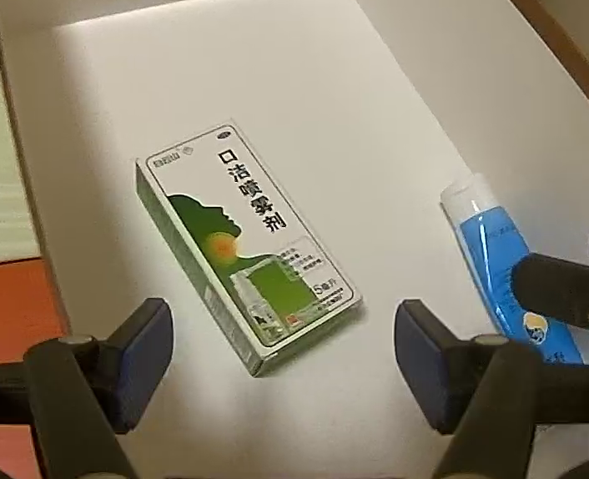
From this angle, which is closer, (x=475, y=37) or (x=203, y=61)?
(x=475, y=37)

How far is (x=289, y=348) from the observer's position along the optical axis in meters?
0.268

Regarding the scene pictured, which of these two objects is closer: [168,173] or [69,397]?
[69,397]

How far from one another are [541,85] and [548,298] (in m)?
0.148

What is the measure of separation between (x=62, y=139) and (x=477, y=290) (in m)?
0.236

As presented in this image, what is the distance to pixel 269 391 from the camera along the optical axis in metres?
0.279

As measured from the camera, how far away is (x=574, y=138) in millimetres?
278

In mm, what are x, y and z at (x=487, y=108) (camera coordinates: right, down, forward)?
(108, -71, 329)

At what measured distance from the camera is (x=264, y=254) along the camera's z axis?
276 mm

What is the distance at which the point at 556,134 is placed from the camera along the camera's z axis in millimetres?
288

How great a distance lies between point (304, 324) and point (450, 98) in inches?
6.85

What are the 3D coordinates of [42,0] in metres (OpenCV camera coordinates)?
(-0.149, -0.137, 0.324)

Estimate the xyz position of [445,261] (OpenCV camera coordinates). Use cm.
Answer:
(8.1, 1.3, 32.8)

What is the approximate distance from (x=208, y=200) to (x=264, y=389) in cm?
9.0

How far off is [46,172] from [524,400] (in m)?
0.278

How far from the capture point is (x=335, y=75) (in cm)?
37.5

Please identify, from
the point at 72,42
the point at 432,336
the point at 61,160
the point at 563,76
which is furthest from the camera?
the point at 72,42

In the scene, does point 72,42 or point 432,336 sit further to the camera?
point 72,42

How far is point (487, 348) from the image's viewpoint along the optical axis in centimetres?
10.5

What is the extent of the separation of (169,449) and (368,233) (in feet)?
0.495

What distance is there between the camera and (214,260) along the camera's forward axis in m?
0.270

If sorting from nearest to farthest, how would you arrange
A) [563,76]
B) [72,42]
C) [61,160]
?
[563,76] → [61,160] → [72,42]

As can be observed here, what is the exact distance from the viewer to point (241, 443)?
26.5 centimetres
